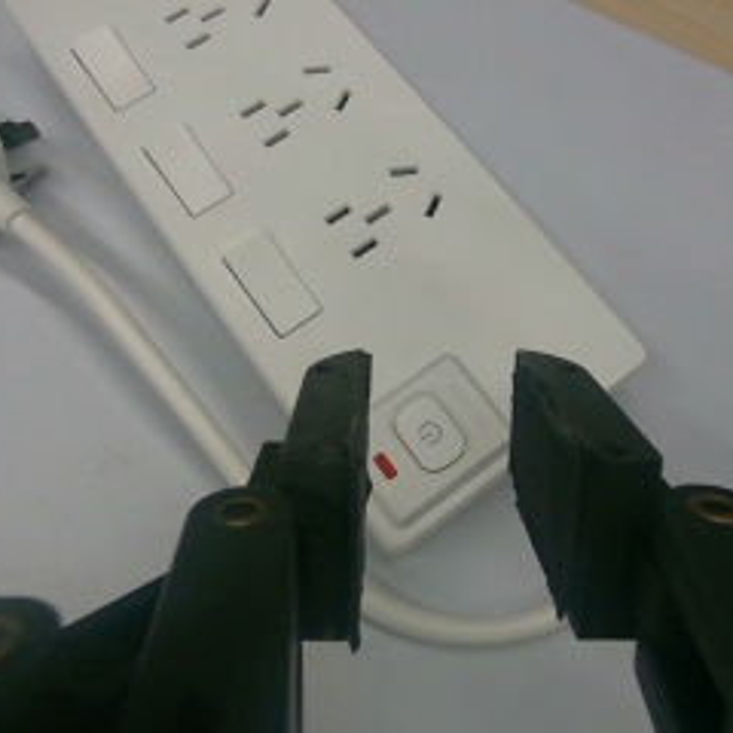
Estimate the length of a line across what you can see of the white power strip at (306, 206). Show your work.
True size: about 8.6 cm
Edges: (196, 284), (436, 116)
Apparent size = sqrt((436 - 196)^2 + (284 - 116)^2) = 293 px
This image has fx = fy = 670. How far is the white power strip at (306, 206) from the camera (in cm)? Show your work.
Depth = focal length * true size / apparent size = 670 * 8.6 / 293 = 19.7 cm
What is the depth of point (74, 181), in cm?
21.8
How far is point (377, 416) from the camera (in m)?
0.17
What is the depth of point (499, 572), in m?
0.18
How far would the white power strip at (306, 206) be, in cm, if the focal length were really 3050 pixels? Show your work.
Depth = focal length * true size / apparent size = 3050 * 8.6 / 293 = 89.5 cm
